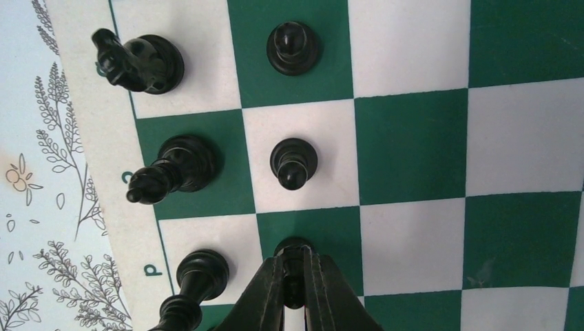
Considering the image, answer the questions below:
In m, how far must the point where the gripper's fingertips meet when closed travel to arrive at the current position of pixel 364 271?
0.030

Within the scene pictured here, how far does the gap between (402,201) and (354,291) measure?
0.130 ft

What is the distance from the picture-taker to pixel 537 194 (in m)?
0.102

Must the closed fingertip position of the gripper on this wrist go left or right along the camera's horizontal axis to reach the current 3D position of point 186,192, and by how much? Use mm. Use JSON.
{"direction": "left", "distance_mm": 40}

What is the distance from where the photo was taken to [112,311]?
0.121m

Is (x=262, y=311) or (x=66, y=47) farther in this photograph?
(x=66, y=47)

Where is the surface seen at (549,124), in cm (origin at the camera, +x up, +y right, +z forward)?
(1.4, 8.4, 9.6)

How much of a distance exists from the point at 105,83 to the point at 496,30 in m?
0.127

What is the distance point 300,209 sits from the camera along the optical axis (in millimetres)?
106

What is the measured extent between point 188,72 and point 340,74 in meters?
0.050

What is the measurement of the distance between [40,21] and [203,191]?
77 millimetres

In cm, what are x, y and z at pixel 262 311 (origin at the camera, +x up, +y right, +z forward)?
(-3.0, -0.6, 6.1)

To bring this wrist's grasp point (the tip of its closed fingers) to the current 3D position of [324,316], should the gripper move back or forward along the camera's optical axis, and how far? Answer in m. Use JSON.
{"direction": "back", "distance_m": 0.035}

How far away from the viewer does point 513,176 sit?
0.101 m

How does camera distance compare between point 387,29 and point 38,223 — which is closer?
point 387,29

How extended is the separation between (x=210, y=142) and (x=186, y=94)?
0.018 meters

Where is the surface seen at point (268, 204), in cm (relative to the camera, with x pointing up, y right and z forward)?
(-1.3, -0.9, 10.6)

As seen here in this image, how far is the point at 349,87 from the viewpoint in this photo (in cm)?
9.6

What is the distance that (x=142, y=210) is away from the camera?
0.357 ft

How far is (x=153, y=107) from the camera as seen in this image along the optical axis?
3.93 inches

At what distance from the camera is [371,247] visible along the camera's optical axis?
0.109 m

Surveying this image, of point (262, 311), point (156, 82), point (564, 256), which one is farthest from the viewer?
point (564, 256)

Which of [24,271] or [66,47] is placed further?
[24,271]

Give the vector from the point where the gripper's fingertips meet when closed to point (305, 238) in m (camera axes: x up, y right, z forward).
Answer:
(0.008, 0.003, 0.014)

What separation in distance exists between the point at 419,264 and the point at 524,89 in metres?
0.069

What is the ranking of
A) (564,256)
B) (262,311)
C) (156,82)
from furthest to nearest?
(564,256), (156,82), (262,311)

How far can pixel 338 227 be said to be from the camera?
0.107 metres
